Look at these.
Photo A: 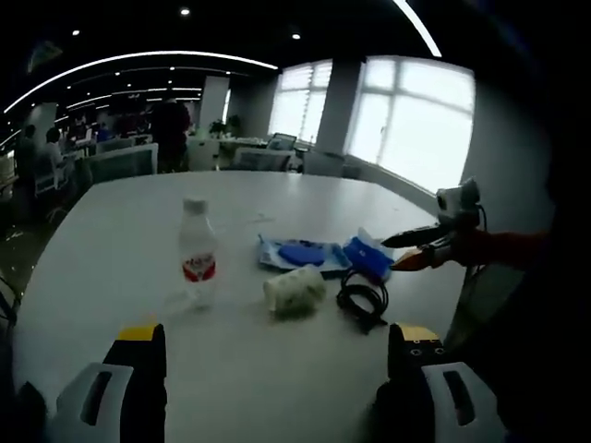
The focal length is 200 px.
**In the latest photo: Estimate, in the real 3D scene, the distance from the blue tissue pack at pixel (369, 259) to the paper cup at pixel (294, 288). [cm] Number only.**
25.8

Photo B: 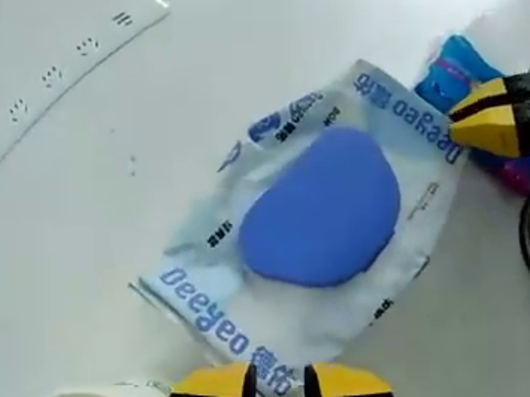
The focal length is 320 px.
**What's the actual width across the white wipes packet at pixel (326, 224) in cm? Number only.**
13.7

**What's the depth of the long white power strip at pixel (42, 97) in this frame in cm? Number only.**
21.1

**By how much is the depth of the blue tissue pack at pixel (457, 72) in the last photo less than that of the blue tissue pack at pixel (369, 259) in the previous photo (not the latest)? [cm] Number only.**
24.6

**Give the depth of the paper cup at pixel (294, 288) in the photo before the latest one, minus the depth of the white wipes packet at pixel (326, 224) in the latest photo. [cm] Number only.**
10.8

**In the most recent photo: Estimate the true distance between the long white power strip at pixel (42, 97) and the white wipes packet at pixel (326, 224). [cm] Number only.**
27.9

